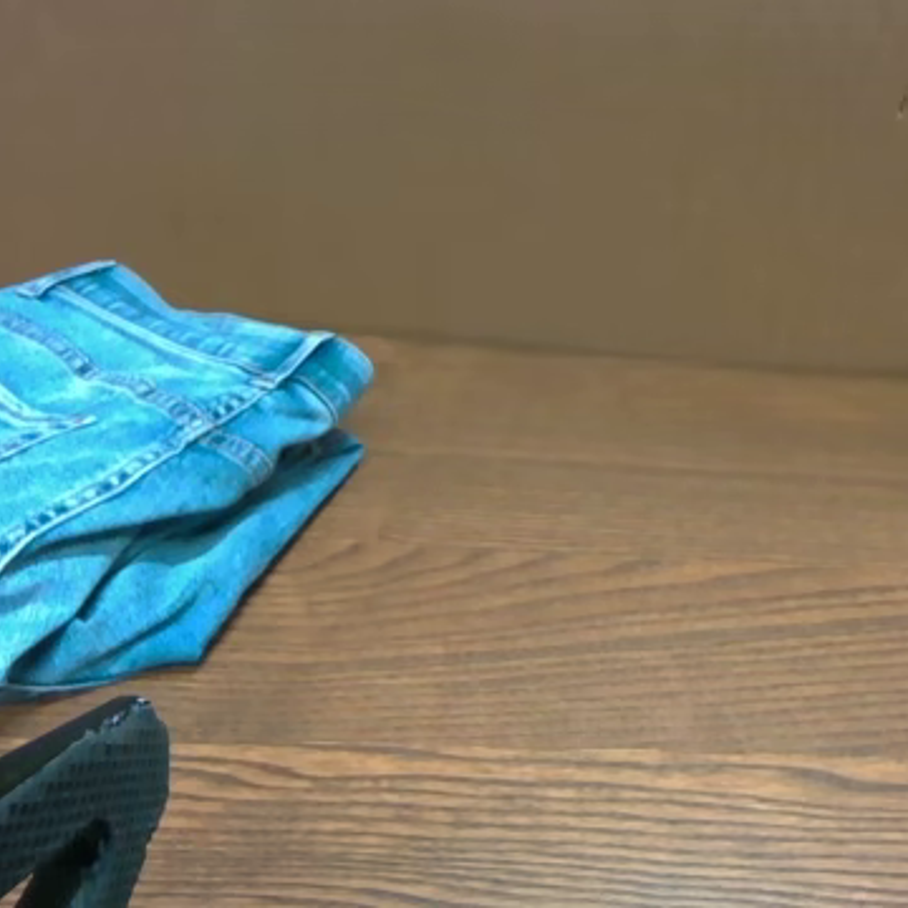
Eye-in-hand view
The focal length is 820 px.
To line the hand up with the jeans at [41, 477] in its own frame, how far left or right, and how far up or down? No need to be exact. 198 millimetres left / 71 millimetres down
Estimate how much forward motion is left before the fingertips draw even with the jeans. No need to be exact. 203 millimetres
